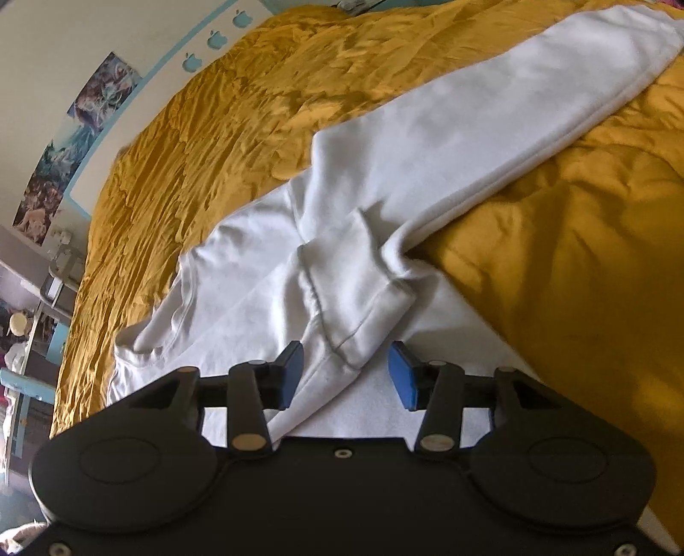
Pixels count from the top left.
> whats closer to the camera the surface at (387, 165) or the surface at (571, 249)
The surface at (571, 249).
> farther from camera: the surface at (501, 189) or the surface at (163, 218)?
The surface at (163, 218).
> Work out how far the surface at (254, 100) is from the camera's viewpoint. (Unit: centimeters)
75.1 centimeters.
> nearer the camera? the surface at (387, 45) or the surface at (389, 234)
The surface at (389, 234).
